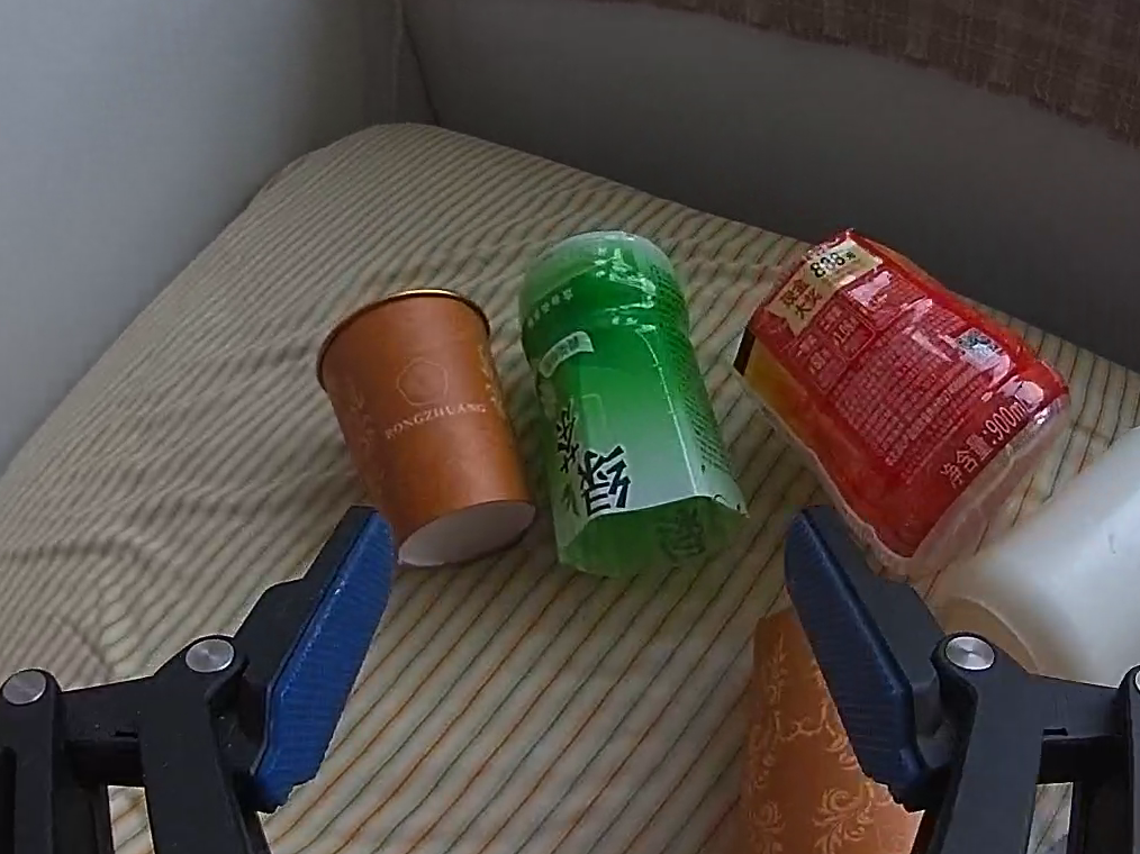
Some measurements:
If the white cylinder @ (1111, 555) tows the red bottle @ (908, 398) behind it, which way is the pair heading in the image, left or right?
right
Which has less clearance from the photo's top edge, the white cylinder @ (1111, 555) or the green bottle @ (622, 409)?
the green bottle
Would pushing the green bottle @ (622, 409) toward the white cylinder @ (1111, 555) send it rightward in this image?
yes
If you stuck a marker halfway between the green bottle @ (622, 409) and the red bottle @ (908, 398), which side of the marker would the red bottle @ (908, 398) be on, right or left?
right
Stretching a string straight from the camera to each, which of the white cylinder @ (1111, 555) or the green bottle @ (622, 409) needs more string?
the green bottle
If the only one of the white cylinder @ (1111, 555) and the green bottle @ (622, 409) left unmoved is the one nearest the lens, is the green bottle @ (622, 409) left unmoved?
no
